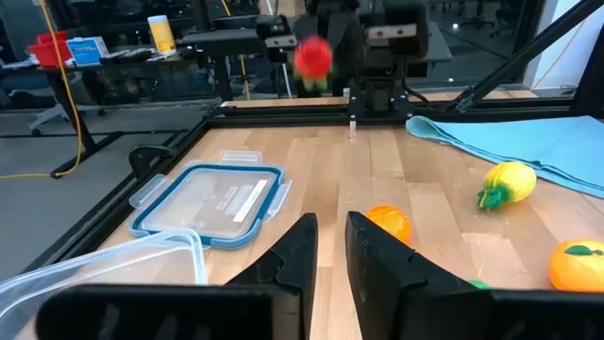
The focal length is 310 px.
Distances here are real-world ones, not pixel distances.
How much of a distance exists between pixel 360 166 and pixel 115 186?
2.21m

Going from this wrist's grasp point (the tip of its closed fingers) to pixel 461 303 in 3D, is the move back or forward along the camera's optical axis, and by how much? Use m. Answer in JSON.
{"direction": "back", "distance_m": 0.069}

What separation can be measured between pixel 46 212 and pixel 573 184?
8.409ft

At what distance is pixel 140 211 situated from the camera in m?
0.41

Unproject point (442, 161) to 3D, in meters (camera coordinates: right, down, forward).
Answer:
(0.213, -0.017, 0.472)

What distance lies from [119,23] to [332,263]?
385.8 centimetres

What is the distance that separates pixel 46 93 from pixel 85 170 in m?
1.70

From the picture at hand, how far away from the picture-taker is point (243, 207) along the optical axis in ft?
1.32

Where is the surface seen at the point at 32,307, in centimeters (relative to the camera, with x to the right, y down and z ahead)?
(-23.4, 11.5, 26.0)

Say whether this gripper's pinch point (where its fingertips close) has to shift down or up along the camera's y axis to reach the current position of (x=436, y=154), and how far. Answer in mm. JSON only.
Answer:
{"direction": "up", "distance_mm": 49}

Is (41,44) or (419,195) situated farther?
(41,44)

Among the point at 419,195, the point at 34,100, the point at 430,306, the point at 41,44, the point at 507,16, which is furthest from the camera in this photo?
the point at 34,100

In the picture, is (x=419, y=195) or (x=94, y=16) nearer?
(x=419, y=195)

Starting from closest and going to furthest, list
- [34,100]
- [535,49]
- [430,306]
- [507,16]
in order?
[430,306], [535,49], [507,16], [34,100]

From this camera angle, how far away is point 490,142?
49.5 centimetres

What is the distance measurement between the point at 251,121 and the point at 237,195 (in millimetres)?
260

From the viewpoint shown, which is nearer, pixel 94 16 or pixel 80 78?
pixel 94 16

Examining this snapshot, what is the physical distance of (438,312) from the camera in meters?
0.05

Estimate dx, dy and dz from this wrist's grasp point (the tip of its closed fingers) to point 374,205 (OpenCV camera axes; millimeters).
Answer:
(80, 23, 287)

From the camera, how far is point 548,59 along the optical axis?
105.42 inches

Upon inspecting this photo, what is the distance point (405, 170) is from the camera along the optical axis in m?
0.46

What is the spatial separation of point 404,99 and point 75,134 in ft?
11.41

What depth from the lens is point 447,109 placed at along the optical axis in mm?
577

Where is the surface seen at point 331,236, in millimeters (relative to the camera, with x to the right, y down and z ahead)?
(31, 74, 355)

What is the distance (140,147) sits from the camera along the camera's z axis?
0.53 metres

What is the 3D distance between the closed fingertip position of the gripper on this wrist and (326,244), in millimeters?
244

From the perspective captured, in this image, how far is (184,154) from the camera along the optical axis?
0.56 m
